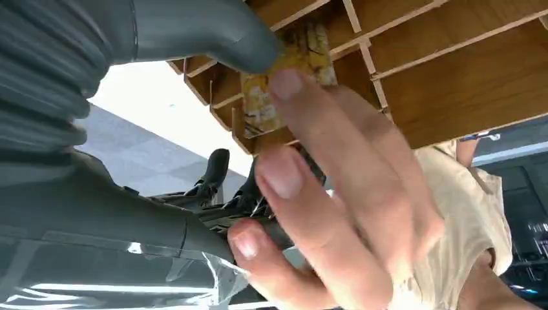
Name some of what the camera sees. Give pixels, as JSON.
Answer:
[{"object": "box", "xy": [453, 64]}, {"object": "yellowish card", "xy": [316, 57]}]

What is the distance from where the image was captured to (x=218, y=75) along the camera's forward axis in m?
0.184

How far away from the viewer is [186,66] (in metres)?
0.168
